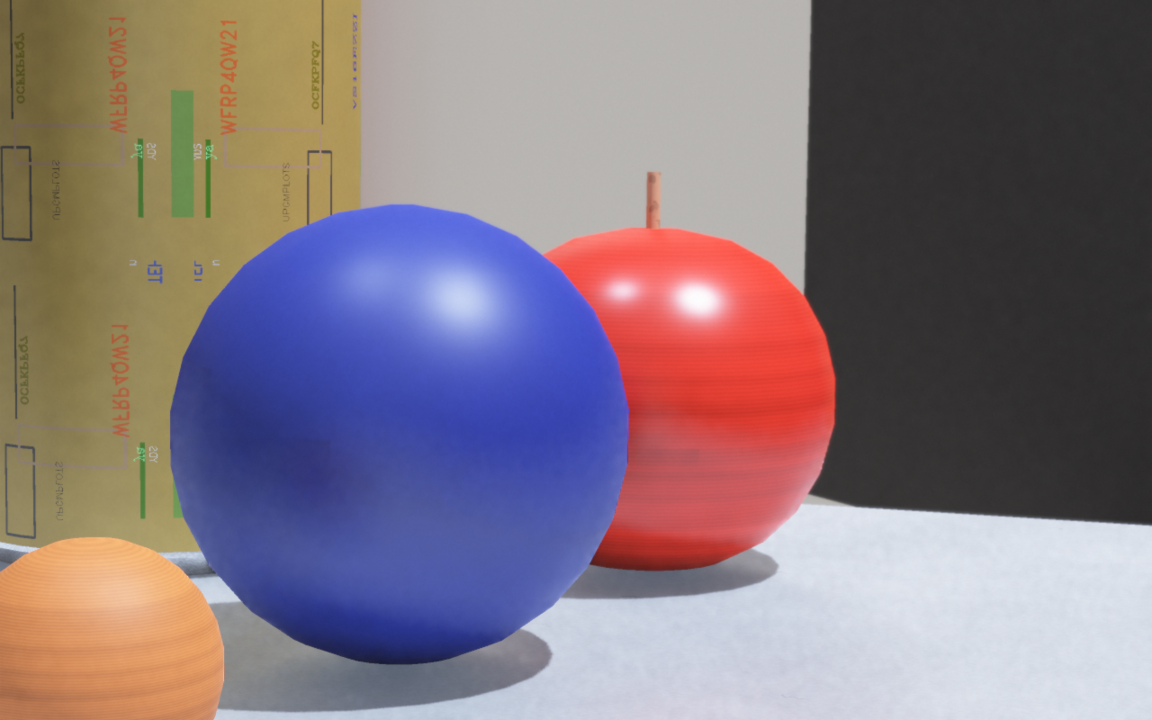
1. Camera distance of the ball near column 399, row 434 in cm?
That's 26.3 centimeters.
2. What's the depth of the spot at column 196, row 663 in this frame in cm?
About 22.4 centimeters from the camera.
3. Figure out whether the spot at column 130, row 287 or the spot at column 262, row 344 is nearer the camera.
The spot at column 262, row 344 is in front.
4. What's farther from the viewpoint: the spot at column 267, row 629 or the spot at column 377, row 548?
The spot at column 267, row 629 is further away.
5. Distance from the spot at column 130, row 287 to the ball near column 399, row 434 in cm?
~10.1 centimeters
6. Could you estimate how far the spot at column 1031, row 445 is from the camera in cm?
Approximately 494.1 centimeters.
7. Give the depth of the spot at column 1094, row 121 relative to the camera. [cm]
About 470.7 centimeters.
